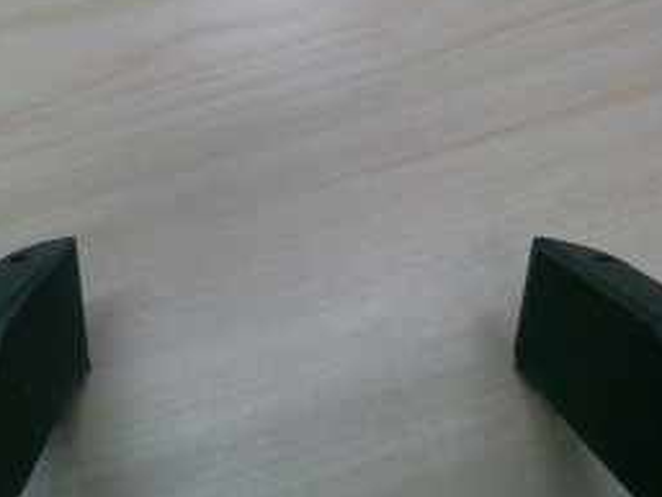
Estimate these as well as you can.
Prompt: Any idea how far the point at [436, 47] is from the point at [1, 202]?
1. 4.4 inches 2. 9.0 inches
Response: 1. 4.4 inches

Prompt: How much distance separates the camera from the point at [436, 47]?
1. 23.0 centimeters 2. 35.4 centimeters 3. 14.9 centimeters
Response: 3. 14.9 centimeters

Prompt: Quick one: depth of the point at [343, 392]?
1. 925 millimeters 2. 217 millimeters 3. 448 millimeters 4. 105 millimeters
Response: 4. 105 millimeters

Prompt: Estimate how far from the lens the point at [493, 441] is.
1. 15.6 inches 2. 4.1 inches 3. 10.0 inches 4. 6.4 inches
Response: 2. 4.1 inches

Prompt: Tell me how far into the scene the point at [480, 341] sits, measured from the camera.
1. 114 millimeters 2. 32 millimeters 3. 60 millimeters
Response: 1. 114 millimeters

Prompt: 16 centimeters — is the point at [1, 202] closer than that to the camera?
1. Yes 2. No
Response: 1. Yes

